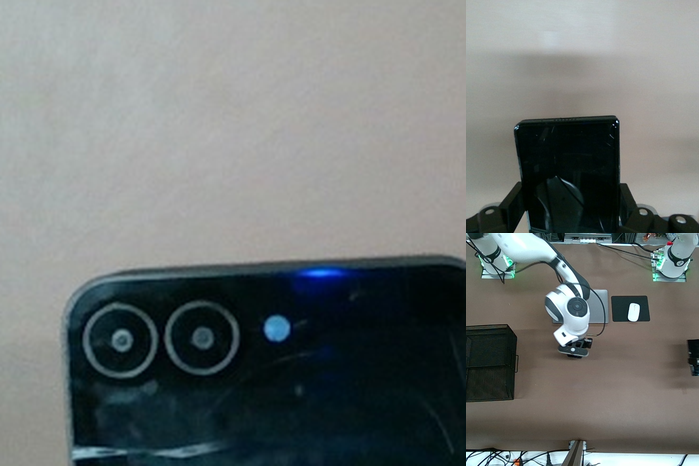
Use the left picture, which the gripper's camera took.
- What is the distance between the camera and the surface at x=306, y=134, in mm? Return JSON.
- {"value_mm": 255}
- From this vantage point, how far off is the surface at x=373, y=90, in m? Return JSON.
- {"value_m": 0.252}
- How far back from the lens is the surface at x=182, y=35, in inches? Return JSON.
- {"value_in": 10.1}
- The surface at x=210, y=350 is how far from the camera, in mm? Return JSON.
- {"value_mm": 146}
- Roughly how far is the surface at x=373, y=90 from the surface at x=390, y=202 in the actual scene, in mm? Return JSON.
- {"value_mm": 35}
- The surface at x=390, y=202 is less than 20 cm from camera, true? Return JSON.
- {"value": false}
